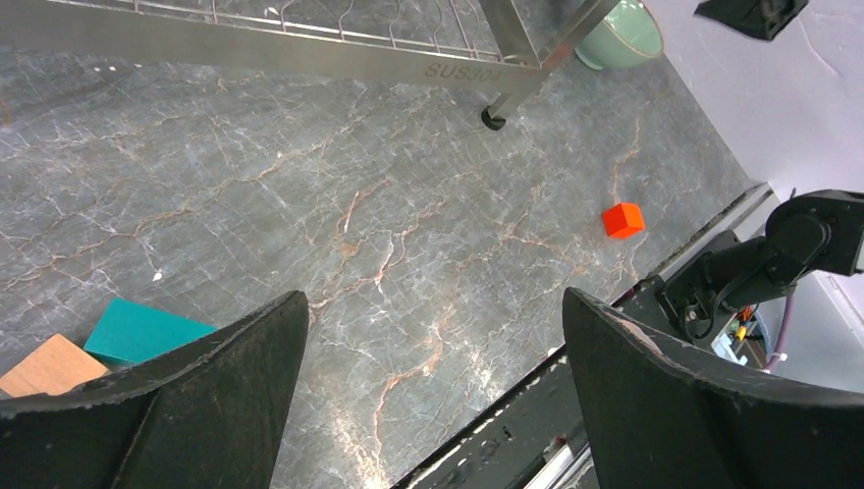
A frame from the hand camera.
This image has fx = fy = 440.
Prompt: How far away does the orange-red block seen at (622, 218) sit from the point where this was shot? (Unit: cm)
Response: 41

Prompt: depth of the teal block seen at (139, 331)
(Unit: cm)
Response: 19

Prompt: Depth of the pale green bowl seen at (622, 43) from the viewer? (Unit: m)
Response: 0.47

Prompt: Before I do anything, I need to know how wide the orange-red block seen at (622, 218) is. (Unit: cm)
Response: 3

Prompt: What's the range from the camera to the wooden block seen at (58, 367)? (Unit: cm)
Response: 18

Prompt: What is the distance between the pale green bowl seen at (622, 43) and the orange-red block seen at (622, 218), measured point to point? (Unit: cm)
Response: 21

